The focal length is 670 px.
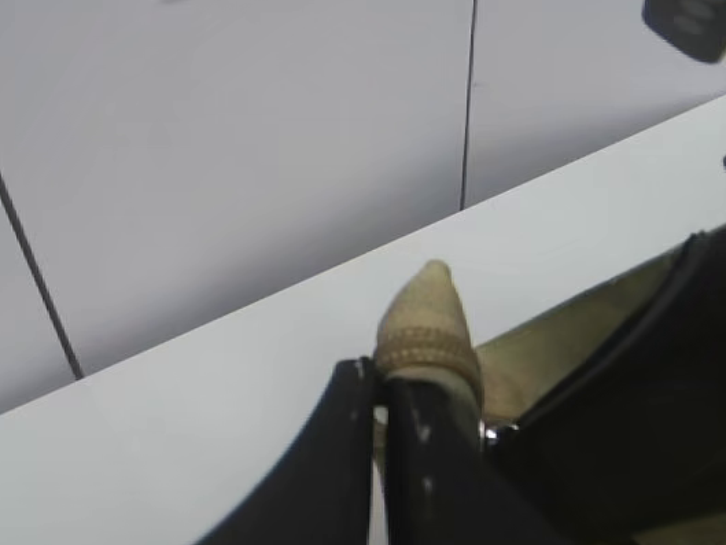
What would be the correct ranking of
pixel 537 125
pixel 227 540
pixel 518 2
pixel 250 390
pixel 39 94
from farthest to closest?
pixel 537 125
pixel 518 2
pixel 250 390
pixel 39 94
pixel 227 540

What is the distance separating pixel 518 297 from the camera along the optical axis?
0.503 m

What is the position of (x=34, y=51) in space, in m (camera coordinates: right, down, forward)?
(-0.174, -0.118, 0.357)

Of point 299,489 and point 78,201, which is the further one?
point 78,201

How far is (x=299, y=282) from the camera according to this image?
56.5cm

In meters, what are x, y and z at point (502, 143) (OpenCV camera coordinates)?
(0.129, -0.119, 0.614)

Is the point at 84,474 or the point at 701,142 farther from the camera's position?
the point at 701,142

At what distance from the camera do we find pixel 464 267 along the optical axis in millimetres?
532

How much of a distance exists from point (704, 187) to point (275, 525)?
2.062 feet

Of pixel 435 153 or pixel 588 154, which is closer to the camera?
pixel 435 153

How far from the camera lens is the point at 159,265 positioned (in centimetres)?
47.7

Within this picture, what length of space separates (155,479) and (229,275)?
16.9cm

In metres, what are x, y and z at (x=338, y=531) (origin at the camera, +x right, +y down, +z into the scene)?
(-0.003, 0.026, 0.071)

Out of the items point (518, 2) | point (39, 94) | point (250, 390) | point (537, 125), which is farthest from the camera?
point (537, 125)

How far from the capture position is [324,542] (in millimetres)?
69

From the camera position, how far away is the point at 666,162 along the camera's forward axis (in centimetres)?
64.0

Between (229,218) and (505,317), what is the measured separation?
0.212 meters

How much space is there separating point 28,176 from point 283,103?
16.7 centimetres

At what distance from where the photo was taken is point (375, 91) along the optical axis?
0.501 metres

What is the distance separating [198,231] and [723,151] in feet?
1.648

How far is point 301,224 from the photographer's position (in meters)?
0.533

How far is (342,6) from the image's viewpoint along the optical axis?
44.6cm

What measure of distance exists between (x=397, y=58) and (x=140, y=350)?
11.34 inches
